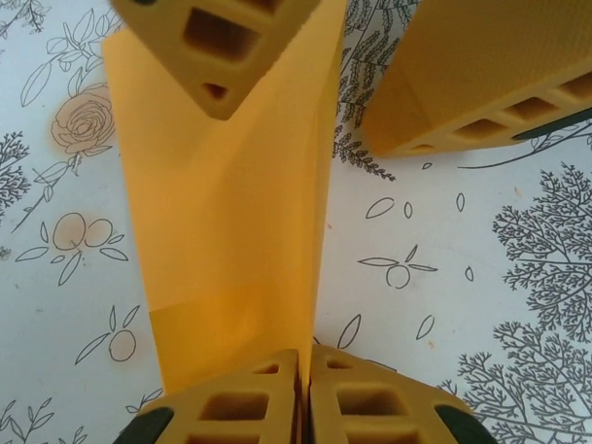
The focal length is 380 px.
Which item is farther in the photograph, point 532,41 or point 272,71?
point 272,71

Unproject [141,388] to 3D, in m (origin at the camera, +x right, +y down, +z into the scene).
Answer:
(-0.042, 0.045, 0.103)

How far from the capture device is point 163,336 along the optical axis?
4.21 inches

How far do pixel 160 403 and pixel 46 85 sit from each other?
135 millimetres

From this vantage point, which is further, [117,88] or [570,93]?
[117,88]

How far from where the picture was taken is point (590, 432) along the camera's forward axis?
0.294ft

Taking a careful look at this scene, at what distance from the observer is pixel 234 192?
11.6 centimetres

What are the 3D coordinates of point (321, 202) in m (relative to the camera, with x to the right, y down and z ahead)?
(0.008, -0.006, 0.116)

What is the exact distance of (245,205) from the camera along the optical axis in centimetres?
11.5

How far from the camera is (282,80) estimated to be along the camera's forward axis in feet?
0.420

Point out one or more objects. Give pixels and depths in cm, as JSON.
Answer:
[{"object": "paper plane", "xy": [231, 204], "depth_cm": 11.5}]

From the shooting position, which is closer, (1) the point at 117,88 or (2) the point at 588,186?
(2) the point at 588,186

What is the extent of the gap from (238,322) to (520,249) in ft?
0.266

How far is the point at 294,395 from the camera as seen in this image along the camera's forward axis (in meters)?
0.068

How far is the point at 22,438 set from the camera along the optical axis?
0.101 m

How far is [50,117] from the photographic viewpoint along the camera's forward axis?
139mm

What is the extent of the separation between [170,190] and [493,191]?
9.8cm

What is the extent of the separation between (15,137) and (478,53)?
151 millimetres
